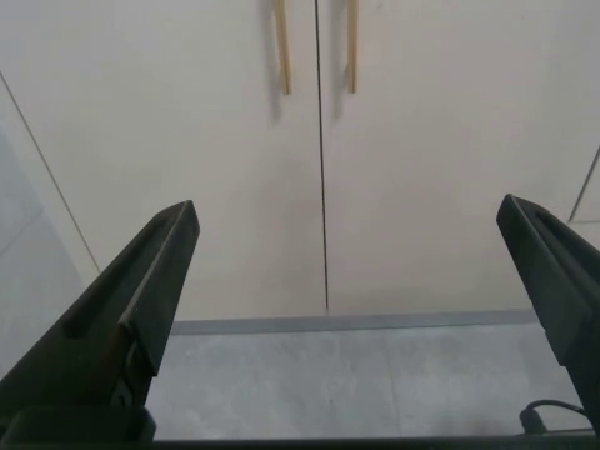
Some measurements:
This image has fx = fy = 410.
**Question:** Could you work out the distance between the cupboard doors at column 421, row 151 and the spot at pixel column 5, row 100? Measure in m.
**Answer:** Best guess: 0.572m.

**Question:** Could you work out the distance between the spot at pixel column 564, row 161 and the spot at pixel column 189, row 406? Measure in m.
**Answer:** Best guess: 0.781m.

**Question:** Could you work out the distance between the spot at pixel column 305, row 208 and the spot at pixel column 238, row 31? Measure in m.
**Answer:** Best guess: 0.272m.

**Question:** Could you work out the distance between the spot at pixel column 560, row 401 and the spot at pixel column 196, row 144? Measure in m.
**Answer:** Best guess: 0.801m.

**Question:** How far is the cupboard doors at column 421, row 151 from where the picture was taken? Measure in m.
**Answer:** Its depth is about 0.583m.

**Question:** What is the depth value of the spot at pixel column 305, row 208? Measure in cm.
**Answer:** 65.1cm.

